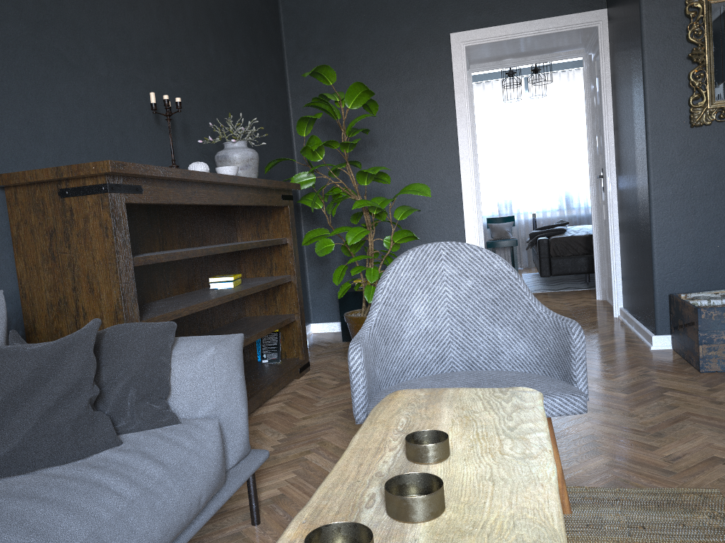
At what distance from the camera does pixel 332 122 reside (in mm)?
5141

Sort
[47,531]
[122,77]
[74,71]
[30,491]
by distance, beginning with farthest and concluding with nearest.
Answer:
[122,77]
[74,71]
[30,491]
[47,531]

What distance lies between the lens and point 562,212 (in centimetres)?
910

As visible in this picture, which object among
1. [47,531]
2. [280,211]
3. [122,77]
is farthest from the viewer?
[280,211]

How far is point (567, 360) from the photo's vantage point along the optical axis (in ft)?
5.64

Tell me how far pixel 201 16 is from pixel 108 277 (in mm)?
2281

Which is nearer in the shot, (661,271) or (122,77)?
(122,77)

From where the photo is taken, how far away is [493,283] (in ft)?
6.32

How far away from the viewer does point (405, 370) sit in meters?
1.92

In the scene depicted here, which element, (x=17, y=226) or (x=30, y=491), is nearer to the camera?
(x=30, y=491)

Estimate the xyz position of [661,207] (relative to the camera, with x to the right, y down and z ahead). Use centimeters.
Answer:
(172, -43, 361)

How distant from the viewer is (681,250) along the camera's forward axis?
3.61 meters

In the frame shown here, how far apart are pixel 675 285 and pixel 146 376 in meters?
3.11

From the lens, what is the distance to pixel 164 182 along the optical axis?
95.6 inches

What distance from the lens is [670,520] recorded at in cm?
173

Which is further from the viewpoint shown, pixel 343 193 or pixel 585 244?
pixel 585 244

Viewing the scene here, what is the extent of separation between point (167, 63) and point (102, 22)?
545 mm

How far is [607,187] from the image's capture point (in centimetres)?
472

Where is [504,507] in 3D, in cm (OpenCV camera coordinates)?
(17, 27, 74)

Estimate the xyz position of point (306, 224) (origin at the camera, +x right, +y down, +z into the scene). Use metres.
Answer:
(-0.47, -0.48, 5.29)

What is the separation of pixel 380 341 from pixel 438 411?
73cm

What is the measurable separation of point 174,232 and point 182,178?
0.79 m

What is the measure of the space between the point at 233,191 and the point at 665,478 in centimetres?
217
